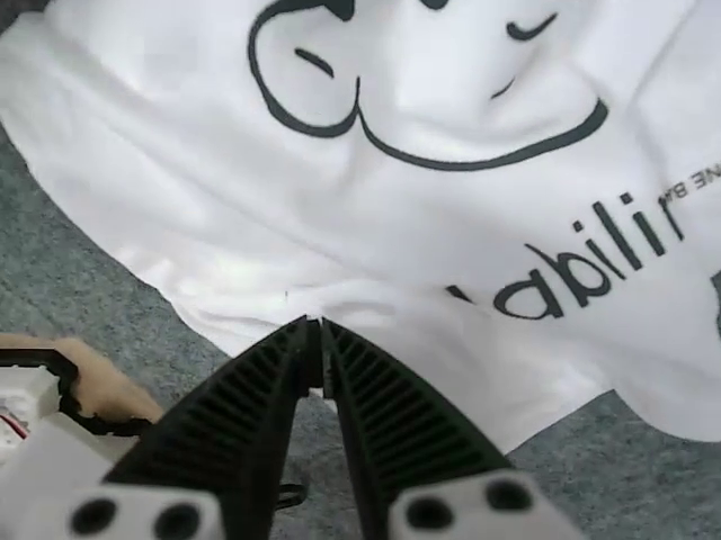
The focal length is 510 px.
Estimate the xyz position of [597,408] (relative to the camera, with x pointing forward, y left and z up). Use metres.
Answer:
(0.185, -0.088, -0.052)

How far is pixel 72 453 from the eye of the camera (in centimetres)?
22.2

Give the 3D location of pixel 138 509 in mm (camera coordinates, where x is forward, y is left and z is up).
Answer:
(72, 30, -34)

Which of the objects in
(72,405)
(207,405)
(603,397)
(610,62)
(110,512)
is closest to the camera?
(110,512)

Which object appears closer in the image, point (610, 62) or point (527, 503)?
point (527, 503)

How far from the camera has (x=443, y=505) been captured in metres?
0.075

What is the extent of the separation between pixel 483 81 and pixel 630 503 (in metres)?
0.188

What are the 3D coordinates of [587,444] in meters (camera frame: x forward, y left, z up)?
(0.197, -0.089, -0.070)

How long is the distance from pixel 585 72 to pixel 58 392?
0.250 m

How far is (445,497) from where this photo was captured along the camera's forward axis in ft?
0.246

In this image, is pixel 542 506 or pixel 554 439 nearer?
pixel 542 506

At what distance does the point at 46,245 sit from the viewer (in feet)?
0.640

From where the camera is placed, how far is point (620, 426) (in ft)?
0.615

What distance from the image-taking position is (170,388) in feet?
0.758

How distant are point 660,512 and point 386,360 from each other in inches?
7.01

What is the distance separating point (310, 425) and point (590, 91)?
0.171 m

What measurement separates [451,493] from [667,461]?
0.531ft

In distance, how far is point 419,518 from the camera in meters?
0.074

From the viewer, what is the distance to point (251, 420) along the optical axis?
0.092m

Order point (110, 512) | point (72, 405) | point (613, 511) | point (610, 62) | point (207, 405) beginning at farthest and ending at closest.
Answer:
point (72, 405), point (613, 511), point (610, 62), point (207, 405), point (110, 512)

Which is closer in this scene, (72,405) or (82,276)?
(82,276)

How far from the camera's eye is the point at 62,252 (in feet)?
0.641

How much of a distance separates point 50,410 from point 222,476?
0.664ft
